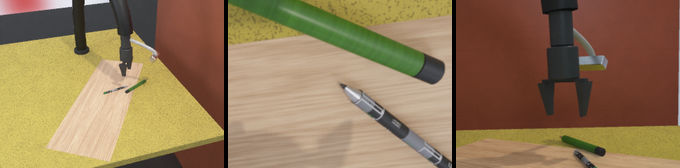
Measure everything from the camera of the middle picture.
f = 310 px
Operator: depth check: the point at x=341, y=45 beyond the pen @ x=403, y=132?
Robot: No
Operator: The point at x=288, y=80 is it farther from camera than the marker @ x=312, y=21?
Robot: Yes
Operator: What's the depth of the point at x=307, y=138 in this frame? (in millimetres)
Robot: About 205 mm
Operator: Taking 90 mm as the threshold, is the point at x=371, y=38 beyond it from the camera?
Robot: Yes
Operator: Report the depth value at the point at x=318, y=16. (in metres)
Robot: About 0.145 m
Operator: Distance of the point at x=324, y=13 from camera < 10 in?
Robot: Yes
